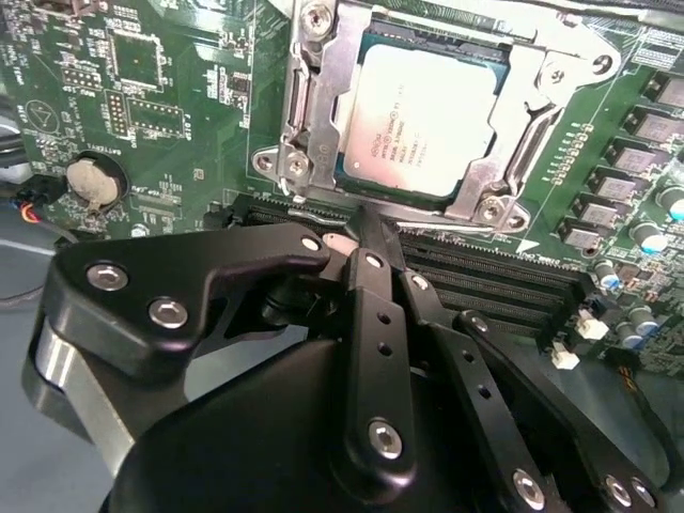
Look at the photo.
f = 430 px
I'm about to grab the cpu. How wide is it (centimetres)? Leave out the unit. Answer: 4.4
